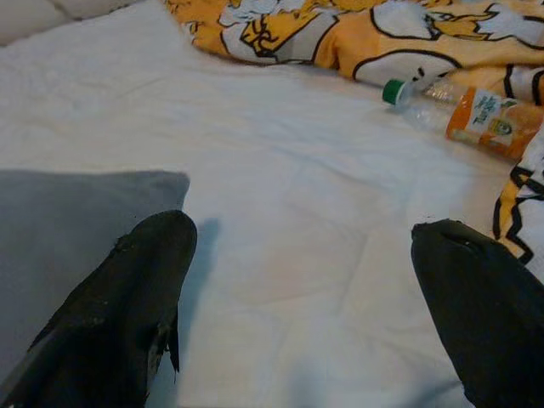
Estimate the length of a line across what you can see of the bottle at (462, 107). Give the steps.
Physical size ≈ 5.6 cm
Edges: (452, 138), (469, 87)
Size in the image = √((469 - 452)² + (138 - 87)²) = 54 px
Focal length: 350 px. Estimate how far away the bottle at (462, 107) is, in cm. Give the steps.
Depth = focal length · physical size / size in the image = 350 · 5.6 / 54 = 36.3 cm
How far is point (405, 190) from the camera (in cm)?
34.8
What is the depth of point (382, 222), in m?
0.33
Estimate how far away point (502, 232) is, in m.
0.25
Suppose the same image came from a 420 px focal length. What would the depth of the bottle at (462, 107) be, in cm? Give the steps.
Depth = focal length · physical size / size in the image = 420 · 5.6 / 54 = 43.6 cm
